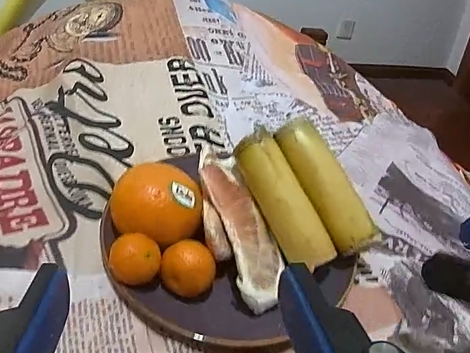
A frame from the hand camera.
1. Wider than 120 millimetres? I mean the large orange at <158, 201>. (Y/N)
N
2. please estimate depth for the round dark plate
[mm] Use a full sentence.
From where the picture was taken, the round dark plate is about 249 millimetres away.
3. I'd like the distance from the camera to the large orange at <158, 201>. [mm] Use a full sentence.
From where the picture was taken, the large orange at <158, 201> is about 270 millimetres away.
